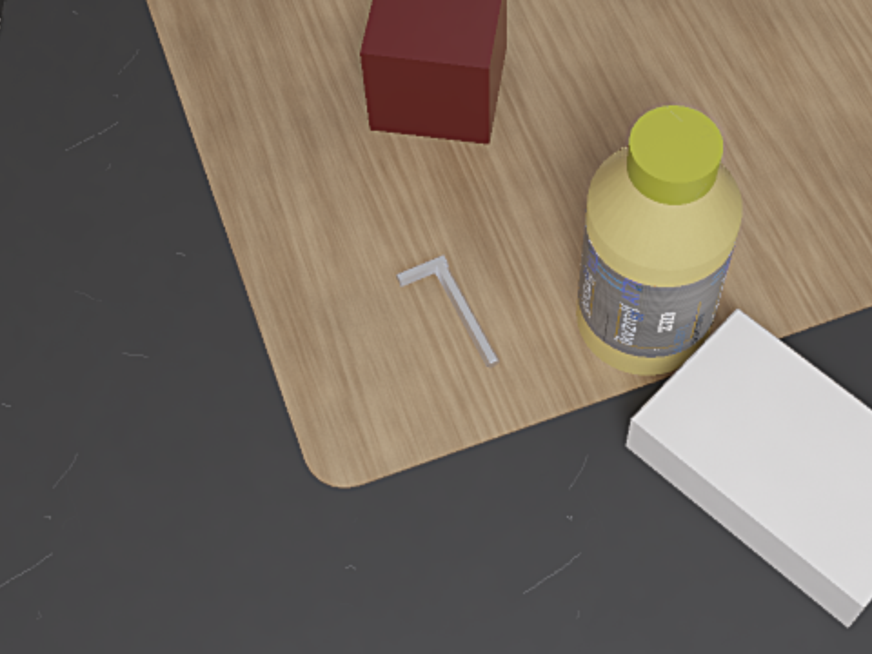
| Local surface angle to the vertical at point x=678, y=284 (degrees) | 0 |
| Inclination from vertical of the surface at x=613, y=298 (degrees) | 0 |
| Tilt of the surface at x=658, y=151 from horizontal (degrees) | 0 |
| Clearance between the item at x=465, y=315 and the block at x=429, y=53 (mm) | 57 |
